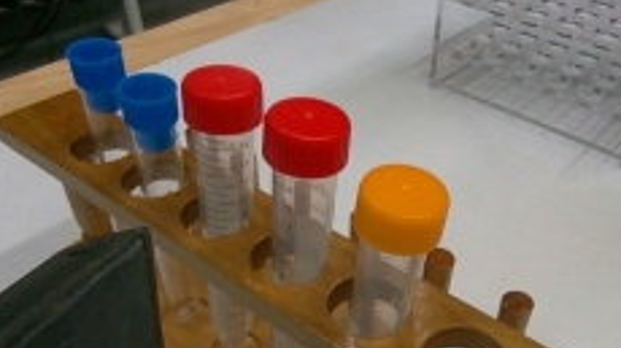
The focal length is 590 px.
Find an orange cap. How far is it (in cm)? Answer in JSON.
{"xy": [400, 198], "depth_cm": 13.0}
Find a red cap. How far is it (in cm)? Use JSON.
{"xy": [306, 122], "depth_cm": 14.0}
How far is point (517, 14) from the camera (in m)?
0.367
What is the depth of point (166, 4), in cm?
208.1
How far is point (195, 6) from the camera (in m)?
2.083
